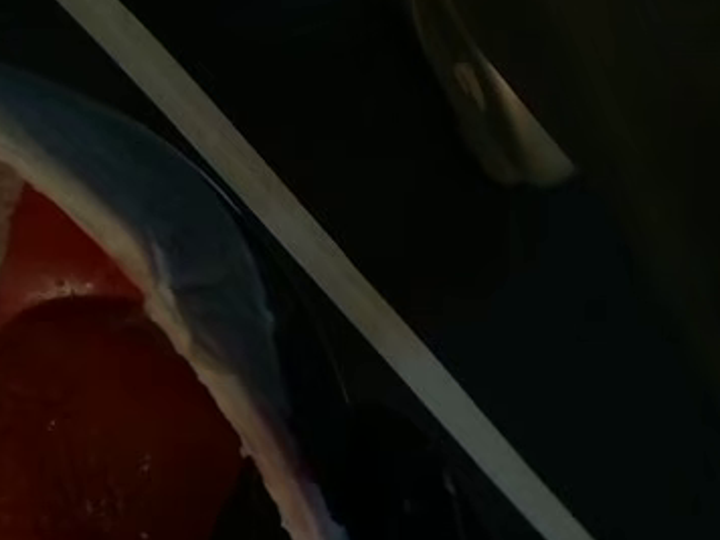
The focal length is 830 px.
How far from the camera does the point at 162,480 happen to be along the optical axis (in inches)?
4.23

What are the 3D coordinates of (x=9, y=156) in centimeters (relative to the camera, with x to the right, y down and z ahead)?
(-2.8, -0.9, 6.3)

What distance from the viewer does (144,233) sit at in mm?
65

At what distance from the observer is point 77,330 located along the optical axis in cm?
11.4

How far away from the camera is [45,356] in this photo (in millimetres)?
113

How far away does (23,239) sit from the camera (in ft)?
0.399

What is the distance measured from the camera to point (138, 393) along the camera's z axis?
109 millimetres

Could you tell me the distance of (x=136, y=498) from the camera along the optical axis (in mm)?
108

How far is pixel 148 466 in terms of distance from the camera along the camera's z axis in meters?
0.108

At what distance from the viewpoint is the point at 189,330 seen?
6.3 cm
